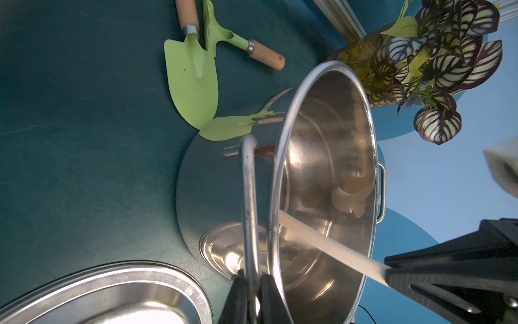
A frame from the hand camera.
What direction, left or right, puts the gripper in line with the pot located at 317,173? right
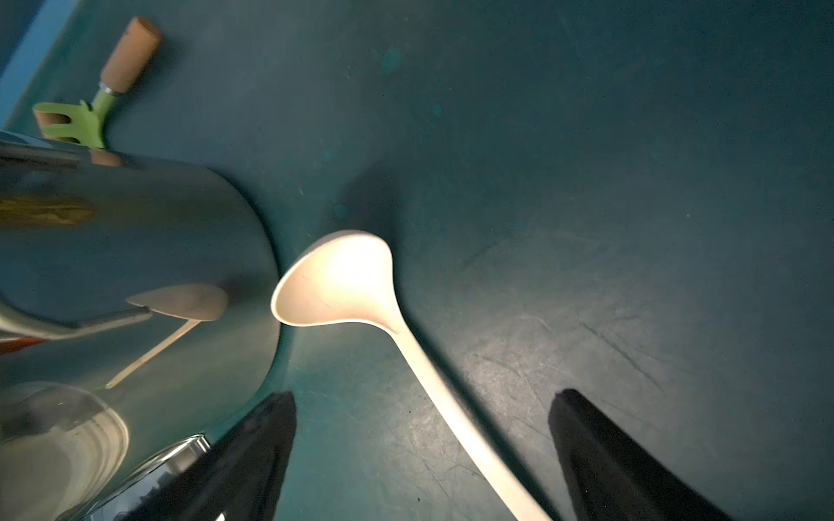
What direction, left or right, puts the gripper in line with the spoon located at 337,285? left
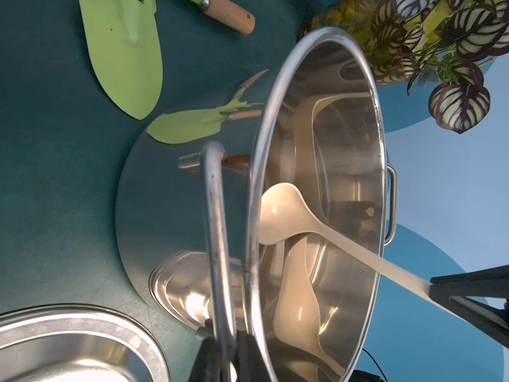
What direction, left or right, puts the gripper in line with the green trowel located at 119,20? left
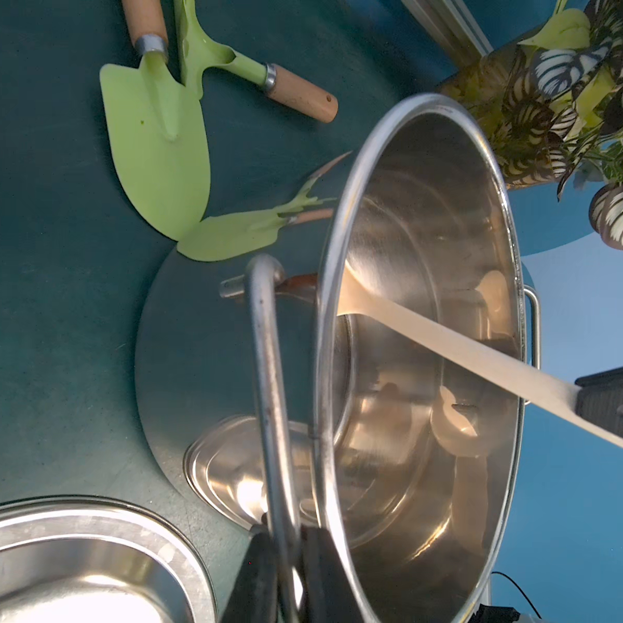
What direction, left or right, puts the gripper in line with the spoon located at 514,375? right
